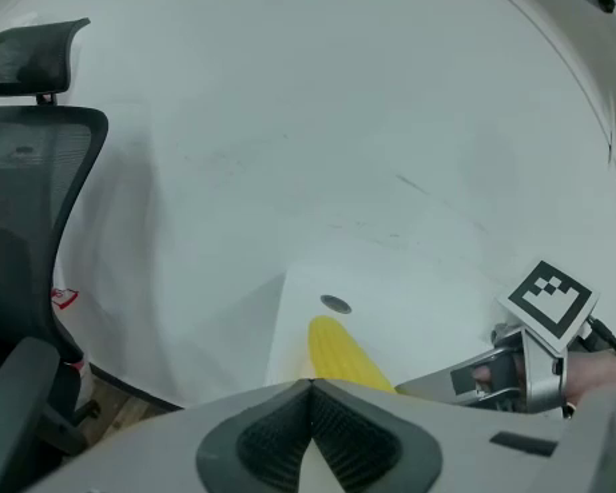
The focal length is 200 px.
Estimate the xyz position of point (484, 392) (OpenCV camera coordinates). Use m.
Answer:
(0.139, 0.106, 0.100)

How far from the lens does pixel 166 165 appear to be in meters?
0.450

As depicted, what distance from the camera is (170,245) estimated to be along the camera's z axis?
484 mm

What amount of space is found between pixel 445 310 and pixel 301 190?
55.3 cm

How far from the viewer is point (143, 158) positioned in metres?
0.444

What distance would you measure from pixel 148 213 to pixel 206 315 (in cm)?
32.8

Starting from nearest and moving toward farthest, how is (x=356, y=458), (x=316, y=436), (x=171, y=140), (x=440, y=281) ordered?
(x=356, y=458), (x=316, y=436), (x=171, y=140), (x=440, y=281)

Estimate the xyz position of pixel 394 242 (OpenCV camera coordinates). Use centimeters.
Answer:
(22.1, -1.4, 49.7)

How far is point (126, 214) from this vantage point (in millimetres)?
467

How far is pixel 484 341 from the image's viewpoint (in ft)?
1.771

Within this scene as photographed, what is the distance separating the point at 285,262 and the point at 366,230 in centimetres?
21.5

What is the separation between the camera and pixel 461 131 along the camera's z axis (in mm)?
449

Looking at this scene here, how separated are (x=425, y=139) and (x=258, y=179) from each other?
1.382 feet

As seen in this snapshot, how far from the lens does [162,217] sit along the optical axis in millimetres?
472

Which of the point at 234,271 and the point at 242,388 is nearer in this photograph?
the point at 234,271

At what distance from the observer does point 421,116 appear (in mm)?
443

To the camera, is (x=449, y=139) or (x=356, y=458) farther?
(x=449, y=139)
